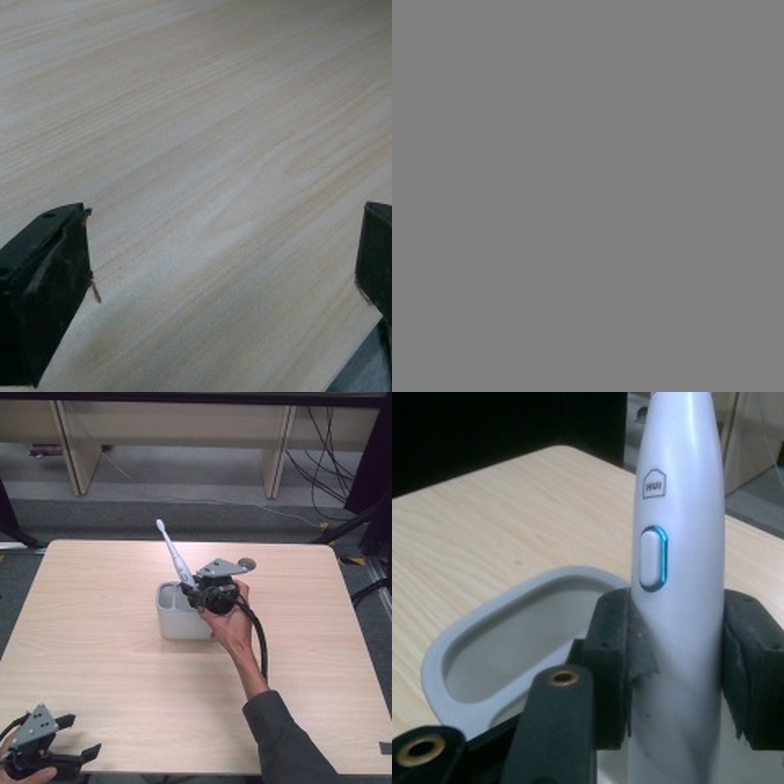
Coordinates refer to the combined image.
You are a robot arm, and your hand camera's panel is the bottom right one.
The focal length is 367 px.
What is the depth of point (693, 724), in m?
0.092
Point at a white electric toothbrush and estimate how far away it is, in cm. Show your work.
Position in the image: (677, 561)
Edges: (630, 593), (722, 594)
Size in the image = √((722 - 630)² + (594 - 593)²) = 92 px
Physical size ≈ 2.4 cm
Distance = focal length · physical size / size in the image = 367 · 2.4 / 92 = 9.6 cm
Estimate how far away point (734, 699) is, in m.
0.086
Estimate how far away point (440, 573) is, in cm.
31.1
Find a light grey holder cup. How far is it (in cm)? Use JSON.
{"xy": [495, 645], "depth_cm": 13.4}
